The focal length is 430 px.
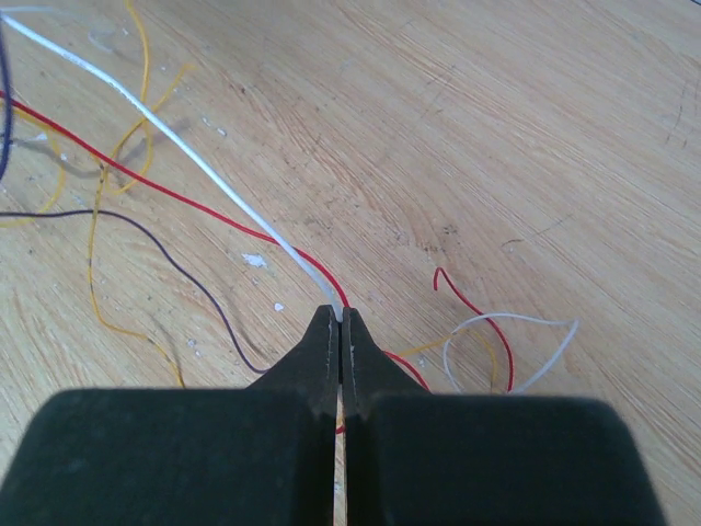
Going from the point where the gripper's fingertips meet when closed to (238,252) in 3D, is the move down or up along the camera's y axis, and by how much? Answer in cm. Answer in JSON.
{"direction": "up", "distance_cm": 2.6}

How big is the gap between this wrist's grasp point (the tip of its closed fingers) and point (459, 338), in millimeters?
137

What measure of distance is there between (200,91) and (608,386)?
346 mm

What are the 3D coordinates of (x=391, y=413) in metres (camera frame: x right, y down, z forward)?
(0.003, 0.012, 0.034)

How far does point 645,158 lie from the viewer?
0.322 metres

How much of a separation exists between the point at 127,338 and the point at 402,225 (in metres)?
0.185

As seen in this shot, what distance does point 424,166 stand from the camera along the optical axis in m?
0.310

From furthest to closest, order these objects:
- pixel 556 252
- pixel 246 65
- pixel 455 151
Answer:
pixel 246 65, pixel 455 151, pixel 556 252

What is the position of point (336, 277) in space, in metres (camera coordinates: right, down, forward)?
(-0.010, 0.008, 0.274)

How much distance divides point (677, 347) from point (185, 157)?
0.349 metres

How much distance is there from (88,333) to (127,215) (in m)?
0.080

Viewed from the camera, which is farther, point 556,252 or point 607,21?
point 607,21

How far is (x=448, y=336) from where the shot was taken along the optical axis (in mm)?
263

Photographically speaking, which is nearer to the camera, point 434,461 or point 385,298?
point 434,461

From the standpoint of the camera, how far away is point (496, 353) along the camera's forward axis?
0.261 m

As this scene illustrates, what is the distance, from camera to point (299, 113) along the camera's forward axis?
1.060 feet

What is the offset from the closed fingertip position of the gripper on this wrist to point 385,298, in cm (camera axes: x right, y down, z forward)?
(2.6, 0.3, 12.2)

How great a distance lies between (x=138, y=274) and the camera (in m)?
0.269

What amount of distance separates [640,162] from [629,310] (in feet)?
0.400

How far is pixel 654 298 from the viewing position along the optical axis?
279 millimetres

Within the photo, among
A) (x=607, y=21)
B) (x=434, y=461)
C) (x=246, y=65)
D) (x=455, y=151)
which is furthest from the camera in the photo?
(x=607, y=21)

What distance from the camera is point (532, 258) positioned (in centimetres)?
28.6

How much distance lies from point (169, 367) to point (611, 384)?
0.862ft

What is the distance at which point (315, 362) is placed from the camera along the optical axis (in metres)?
0.093

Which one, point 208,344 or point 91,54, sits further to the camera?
point 91,54

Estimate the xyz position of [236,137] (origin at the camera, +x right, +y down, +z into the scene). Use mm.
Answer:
(-85, -93, 312)

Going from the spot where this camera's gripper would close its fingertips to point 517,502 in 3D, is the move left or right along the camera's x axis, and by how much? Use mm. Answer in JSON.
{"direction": "right", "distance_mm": 17}
